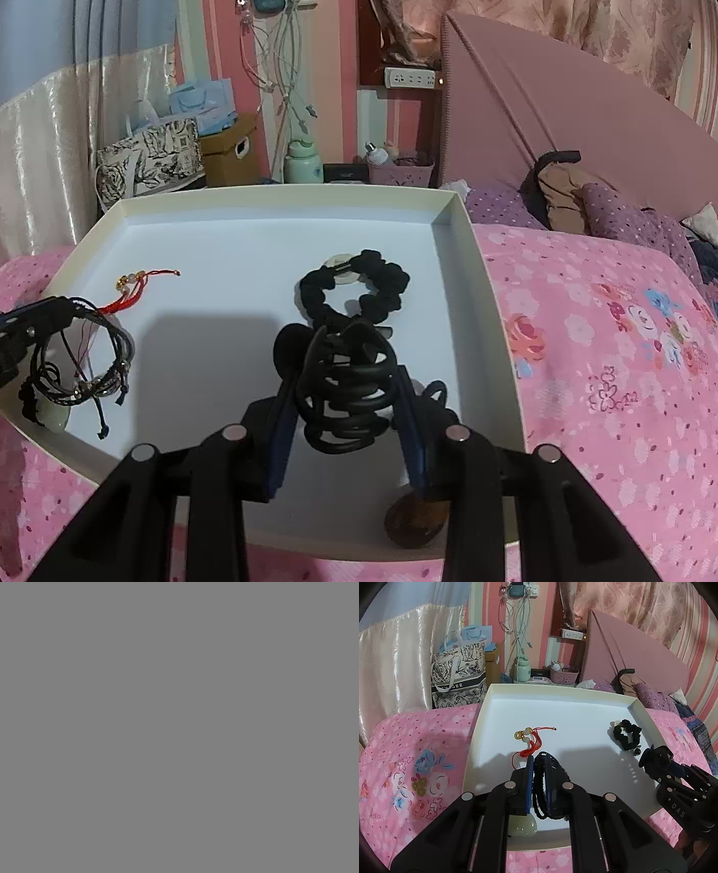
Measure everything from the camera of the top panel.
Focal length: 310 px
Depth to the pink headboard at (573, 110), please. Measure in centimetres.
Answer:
69.5 centimetres
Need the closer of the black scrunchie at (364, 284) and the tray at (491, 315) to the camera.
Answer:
the tray
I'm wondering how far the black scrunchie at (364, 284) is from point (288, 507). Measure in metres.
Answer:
0.147 metres
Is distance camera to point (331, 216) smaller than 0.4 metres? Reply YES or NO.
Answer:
YES
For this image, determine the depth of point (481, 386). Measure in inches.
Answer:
6.1 inches
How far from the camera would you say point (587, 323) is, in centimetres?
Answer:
18.0 centimetres
